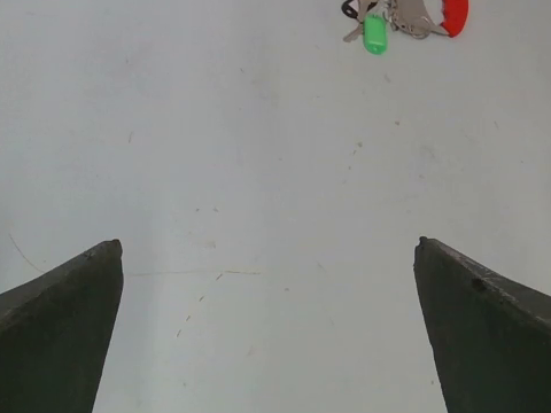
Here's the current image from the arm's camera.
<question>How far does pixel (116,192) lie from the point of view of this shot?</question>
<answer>34.8 cm from the camera.</answer>
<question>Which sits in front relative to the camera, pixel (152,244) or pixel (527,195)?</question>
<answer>Closer: pixel (152,244)</answer>
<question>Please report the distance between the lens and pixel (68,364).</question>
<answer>It's about 11.0 cm away.</answer>
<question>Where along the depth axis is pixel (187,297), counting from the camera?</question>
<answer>Its depth is about 32.7 cm.</answer>
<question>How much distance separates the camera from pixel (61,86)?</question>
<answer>It's about 37.6 cm away.</answer>
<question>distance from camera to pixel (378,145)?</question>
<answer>Somewhere near 42.1 cm.</answer>
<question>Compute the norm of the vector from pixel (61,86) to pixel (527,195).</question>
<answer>Straight line: 40.0 cm.</answer>
